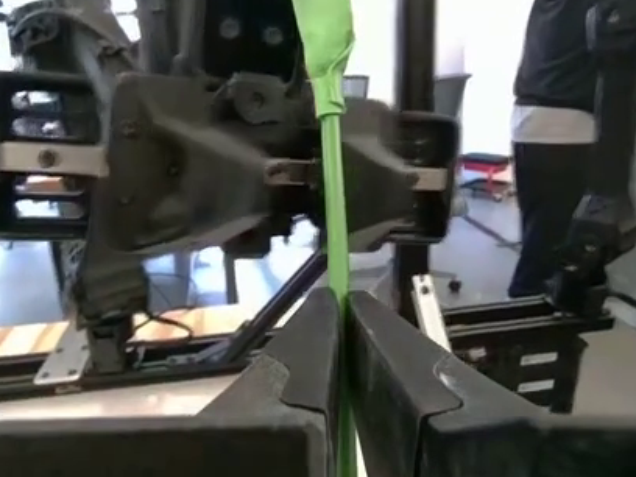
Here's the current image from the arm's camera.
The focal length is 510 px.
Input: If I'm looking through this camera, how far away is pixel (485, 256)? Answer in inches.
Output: approximately 123.3 inches
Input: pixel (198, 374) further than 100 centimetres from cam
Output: no
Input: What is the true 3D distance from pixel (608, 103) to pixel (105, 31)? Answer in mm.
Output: approximately 543 millimetres
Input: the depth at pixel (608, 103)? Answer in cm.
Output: approximately 58.5 centimetres
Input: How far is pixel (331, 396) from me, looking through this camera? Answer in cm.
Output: approximately 6.6 centimetres
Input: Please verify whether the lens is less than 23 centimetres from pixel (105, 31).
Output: no
